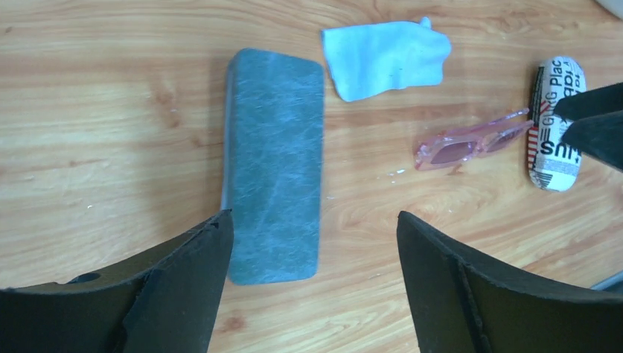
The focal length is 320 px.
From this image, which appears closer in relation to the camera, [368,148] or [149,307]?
[149,307]

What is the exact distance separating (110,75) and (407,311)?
1.054ft

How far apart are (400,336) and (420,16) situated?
31.8cm

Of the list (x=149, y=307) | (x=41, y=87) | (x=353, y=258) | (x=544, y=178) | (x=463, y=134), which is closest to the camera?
(x=149, y=307)

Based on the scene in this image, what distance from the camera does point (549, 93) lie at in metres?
0.362

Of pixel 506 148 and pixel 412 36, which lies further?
pixel 506 148

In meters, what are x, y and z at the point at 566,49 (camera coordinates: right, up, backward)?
(0.339, 0.169, -0.418)

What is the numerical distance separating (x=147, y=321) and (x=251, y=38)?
224 mm

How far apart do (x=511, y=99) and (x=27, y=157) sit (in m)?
0.453

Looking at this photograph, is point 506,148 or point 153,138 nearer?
point 153,138

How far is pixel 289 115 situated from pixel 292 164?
0.035 meters

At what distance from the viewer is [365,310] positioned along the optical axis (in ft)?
0.973

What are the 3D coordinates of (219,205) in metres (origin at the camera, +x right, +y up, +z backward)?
(-0.068, -0.022, -0.242)

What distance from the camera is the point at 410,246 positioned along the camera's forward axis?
12.7 centimetres

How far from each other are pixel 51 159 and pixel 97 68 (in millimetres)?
64

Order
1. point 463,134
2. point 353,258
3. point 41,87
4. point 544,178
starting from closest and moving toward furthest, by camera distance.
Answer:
point 41,87, point 353,258, point 463,134, point 544,178

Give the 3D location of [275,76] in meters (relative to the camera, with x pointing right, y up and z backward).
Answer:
(-0.024, 0.068, -0.220)

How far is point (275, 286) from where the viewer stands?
26.0 centimetres

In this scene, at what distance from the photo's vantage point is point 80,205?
0.206 metres

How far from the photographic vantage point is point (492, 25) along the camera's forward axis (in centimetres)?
35.8

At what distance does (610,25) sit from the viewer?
1.506 feet

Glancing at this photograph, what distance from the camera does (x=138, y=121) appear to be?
21.9 centimetres

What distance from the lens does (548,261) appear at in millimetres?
411
